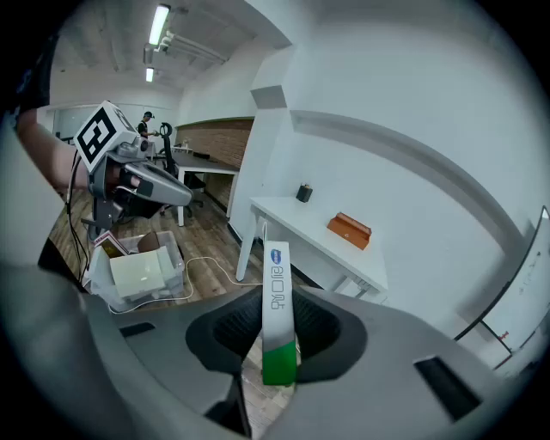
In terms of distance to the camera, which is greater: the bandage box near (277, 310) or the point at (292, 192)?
The point at (292, 192).
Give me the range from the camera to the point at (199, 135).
2.60 metres.
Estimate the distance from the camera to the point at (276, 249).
0.12 metres.
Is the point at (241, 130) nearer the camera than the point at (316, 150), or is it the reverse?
The point at (316, 150).
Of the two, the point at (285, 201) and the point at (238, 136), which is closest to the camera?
The point at (285, 201).
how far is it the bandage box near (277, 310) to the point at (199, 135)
3.81 metres.
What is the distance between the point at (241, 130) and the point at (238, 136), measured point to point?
0.10 metres.
